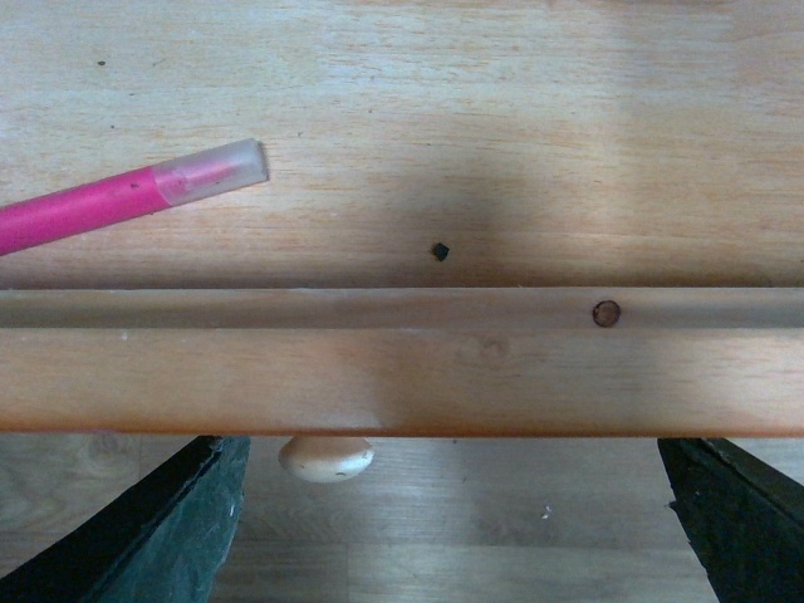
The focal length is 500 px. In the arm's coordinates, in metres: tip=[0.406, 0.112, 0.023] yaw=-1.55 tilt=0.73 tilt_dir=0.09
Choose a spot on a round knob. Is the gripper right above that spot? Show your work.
Round knob: pixel (328, 457)
Where the gripper would land: (441, 419)
Error right in the image ≈ -0.027 m
Error up in the image ≈ -0.010 m
Image right, in the arm's axes = (cos(yaw), sin(yaw)) = (cos(-1.55), sin(-1.55)) = (0.021, -1.000)
Image up, in the arm's axes = (-sin(yaw), cos(yaw)) = (1.000, 0.021)
Move = error right × image right + error up × image up = -0.027 × (0.021, -1.000) + (-0.010) × (1.000, 0.021) = (-0.011, 0.027) m
New position = tip + move = (0.406, 0.112) + (-0.011, 0.027) = (0.395, 0.139) m
Length of the move = √((-0.011)² + 0.027²) = 0.029 m
Lined up (within 0.02 m)? 0.029 ≥ 0.02, so no
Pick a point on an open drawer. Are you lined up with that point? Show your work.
Open drawer: pixel (402, 364)
Where the gripper would land: (441, 419)
Error right in the image ≈ -0.006 m
Error up in the image ≈ 0.007 m
Image right, in the arm's axes = (cos(yaw), sin(yaw)) = (cos(-1.55), sin(-1.55)) = (0.021, -1.000)
Image up, in the arm's axes = (-sin(yaw), cos(yaw)) = (1.000, 0.021)
Move = error right × image right + error up × image up = -0.006 × (0.021, -1.000) + 0.007 × (1.000, 0.021) = (0.007, 0.006) m
New position = tip + move = (0.406, 0.112) + (0.007, 0.006) = (0.413, 0.118) m
Length of the move = √(0.007² + 0.006²) = 0.009 m
Lined up (within 0.02 m)? 0.009 < 0.02, so yes
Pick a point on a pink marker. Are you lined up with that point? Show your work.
Pink marker: pixel (127, 197)
Where the gripper would land: (441, 419)
Error right in the image ≈ -0.100 m
Error up in the image ≈ 0.068 m
Image right, in the arm's axes = (cos(yaw), sin(yaw)) = (cos(-1.55), sin(-1.55)) = (0.021, -1.000)
Image up, in the arm's axes = (-sin(yaw), cos(yaw)) = (1.000, 0.021)
Move = error right × image right + error up × image up = -0.100 × (0.021, -1.000) + 0.068 × (1.000, 0.021) = (0.066, 0.101) m
New position = tip + move = (0.406, 0.112) + (0.066, 0.101) = (0.472, 0.213) m
Length of the move = √(0.066² + 0.101²) = 0.121 m
Lined up (within 0.02 m)? 0.121 ≥ 0.02, so no
